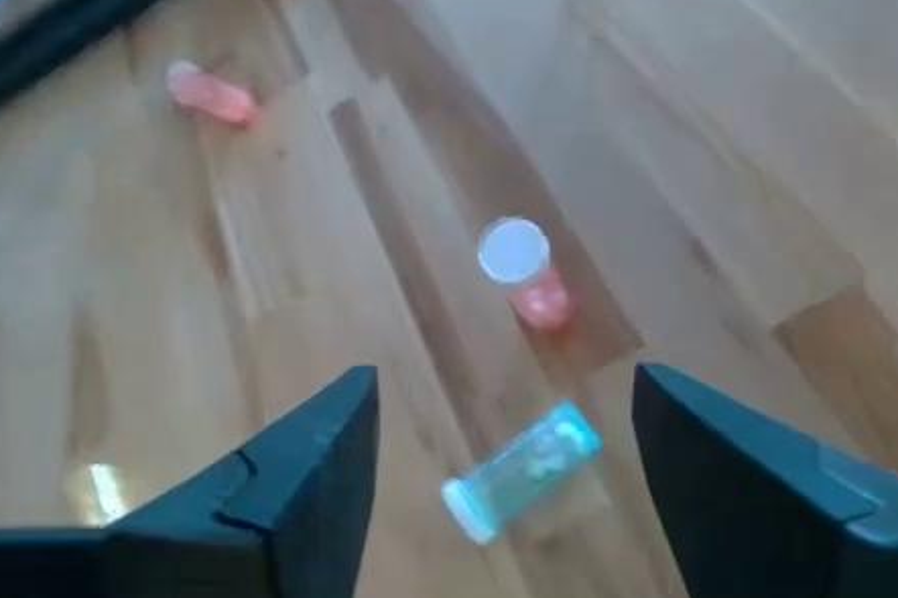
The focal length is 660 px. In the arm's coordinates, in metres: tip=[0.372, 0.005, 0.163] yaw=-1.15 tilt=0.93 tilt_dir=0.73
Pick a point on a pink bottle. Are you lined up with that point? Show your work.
Pink bottle: pixel (519, 269)
Going straight down, the gripper lands at: (655, 535)
Gap right in the picture ≈ -0.030 m
Gap up in the picture ≈ 0.086 m
Picture right, in the arm's axes = (cos(yaw), sin(yaw)) = (cos(-1.15), sin(-1.15)) = (0.408, -0.913)
Picture up, in the arm's axes = (-sin(yaw), cos(yaw)) = (0.913, 0.408)
Move = gap right × picture right + gap up × picture up = -0.030 × (0.408, -0.913) + 0.086 × (0.913, 0.408) = (0.066, 0.062) m
New position = tip + move = (0.372, 0.005) + (0.066, 0.062) = (0.438, 0.067) m
Length of the move = √(0.066² + 0.062²) = 0.091 m
Lined up (within 0.02 m)? 0.091 ≥ 0.02, so no
